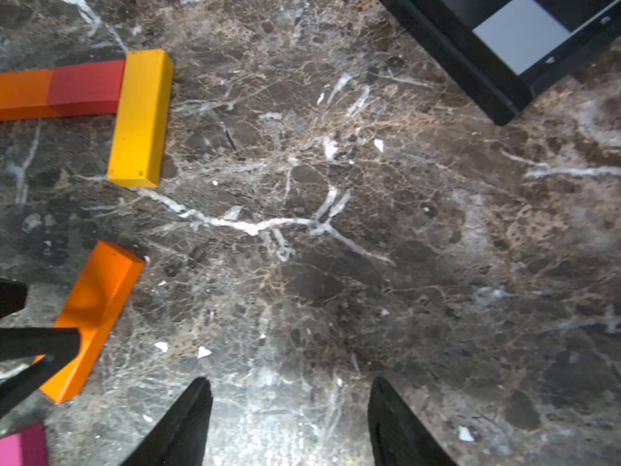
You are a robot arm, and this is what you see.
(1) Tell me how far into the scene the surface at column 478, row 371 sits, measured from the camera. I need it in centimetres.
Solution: About 14.8 cm.
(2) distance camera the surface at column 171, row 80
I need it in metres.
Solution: About 0.187 m.
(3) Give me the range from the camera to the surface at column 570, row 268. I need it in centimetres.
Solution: About 15.5 cm.
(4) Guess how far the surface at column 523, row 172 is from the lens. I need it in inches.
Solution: About 6.5 in.
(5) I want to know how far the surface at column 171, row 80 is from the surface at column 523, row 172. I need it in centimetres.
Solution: About 23.9 cm.
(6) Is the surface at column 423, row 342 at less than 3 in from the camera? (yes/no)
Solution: No.
